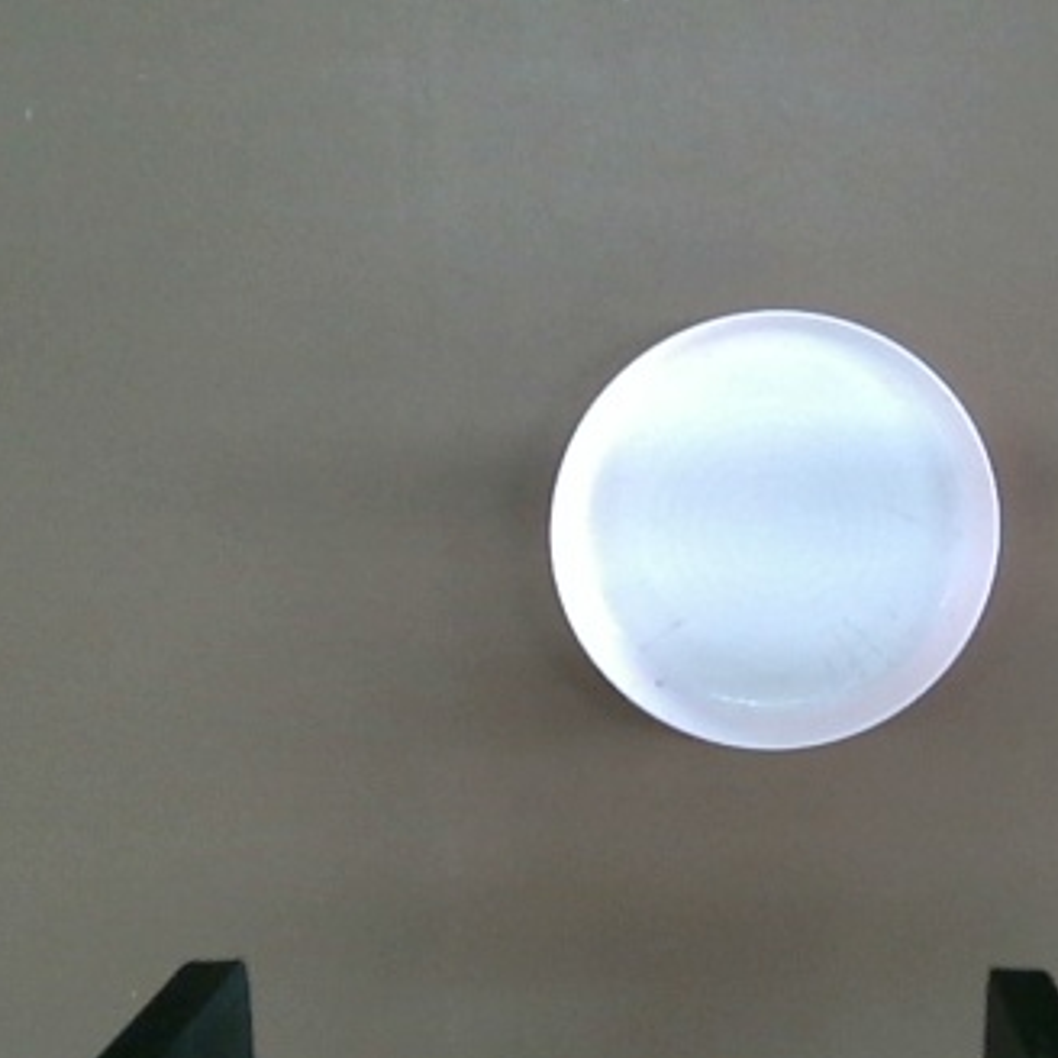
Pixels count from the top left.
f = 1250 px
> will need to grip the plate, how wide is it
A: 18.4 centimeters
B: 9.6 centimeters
A
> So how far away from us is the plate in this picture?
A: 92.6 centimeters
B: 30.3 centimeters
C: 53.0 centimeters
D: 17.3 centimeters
C
